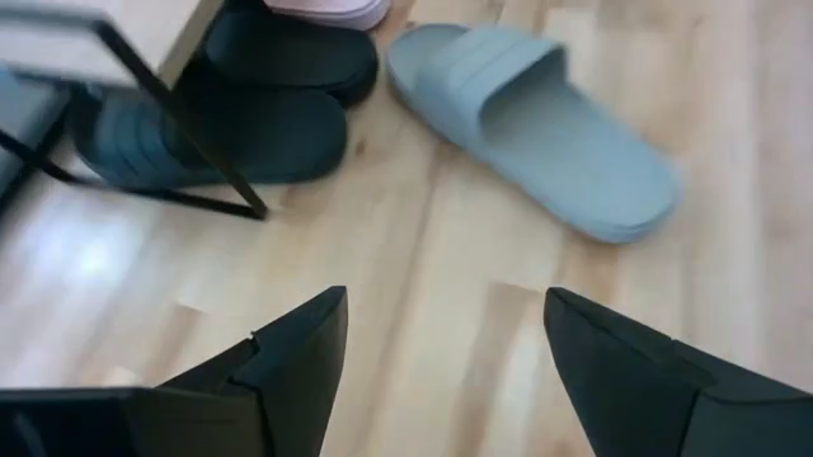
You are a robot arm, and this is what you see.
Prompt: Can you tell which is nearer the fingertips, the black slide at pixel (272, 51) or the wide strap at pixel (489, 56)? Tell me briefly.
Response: The wide strap is closer.

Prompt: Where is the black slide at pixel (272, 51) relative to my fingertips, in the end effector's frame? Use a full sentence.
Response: Shift 13.2 cm to the left, 8.3 cm up and 29.4 cm forward.

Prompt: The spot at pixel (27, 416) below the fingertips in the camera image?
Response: Yes.

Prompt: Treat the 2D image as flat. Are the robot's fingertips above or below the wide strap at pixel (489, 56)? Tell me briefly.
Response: In the 2D image, the robot's fingertips are below the wide strap at pixel (489, 56).

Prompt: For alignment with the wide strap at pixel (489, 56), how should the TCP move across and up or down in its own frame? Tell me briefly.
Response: Move 4.6 cm to the right and 7.4 cm up.

